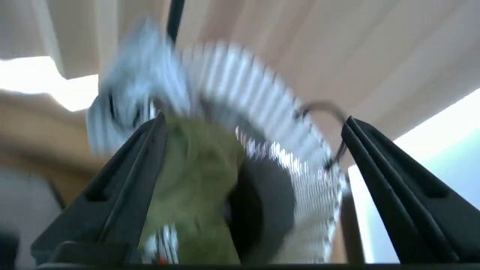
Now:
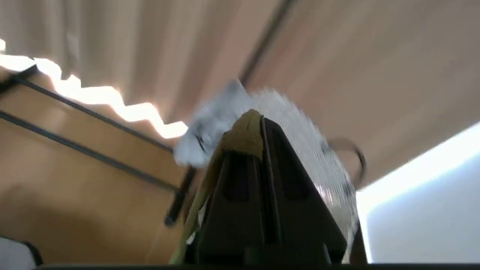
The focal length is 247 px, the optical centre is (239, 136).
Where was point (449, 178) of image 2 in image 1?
[458, 142]
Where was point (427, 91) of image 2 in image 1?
[435, 32]
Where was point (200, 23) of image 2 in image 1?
out of view
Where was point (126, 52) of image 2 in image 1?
[39, 5]
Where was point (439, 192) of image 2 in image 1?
[444, 159]
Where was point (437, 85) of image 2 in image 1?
[449, 22]
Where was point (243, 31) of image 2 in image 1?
out of view
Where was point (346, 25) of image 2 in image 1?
out of view
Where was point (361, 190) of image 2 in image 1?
hidden
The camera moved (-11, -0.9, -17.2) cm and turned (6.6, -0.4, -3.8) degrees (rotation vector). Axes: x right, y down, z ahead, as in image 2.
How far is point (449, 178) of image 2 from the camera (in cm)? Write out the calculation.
In image 1: (458, 142)
Lens distortion: small
With the camera's turn undone = (458, 142) rotated by (-6.6, 0.4, 3.8) degrees = (462, 186)
Shift in x = 462 - 449 = 13 px
Pixels from centre = 462 - 239 = 223 px
Depth = (focal length * move right - pixels from centre * move ahead) / shift = (247 * (-11) - 223 * (-17.2)) / 13 = (-2717 - (-3835.6)) / 13 = 1118.6 / 13 = 86.0 cm
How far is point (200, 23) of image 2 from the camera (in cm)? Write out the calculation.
In image 1: out of view, so can't triangulate
Depth by eye ~ 74.3 cm
